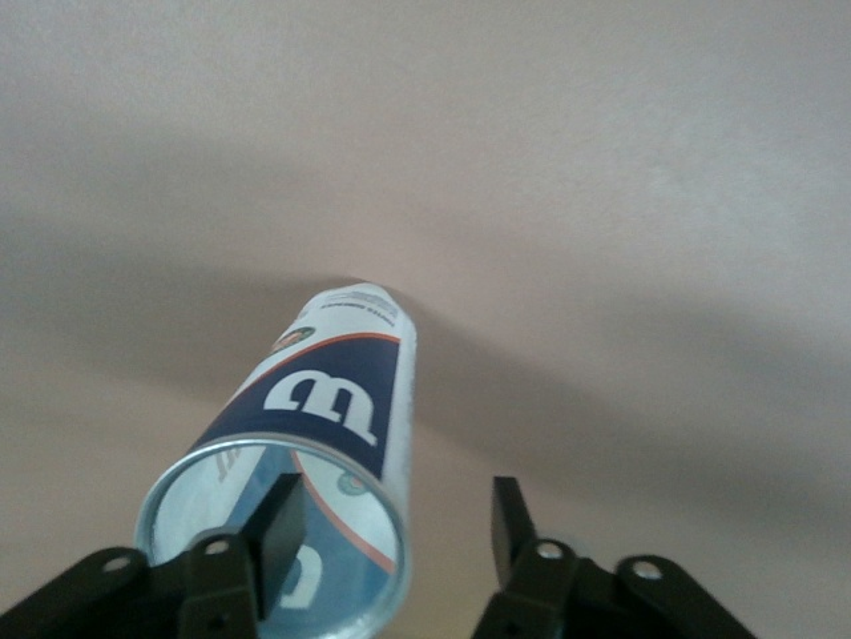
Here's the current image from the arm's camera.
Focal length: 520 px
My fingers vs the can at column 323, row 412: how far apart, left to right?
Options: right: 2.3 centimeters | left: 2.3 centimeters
left: 2.3 centimeters
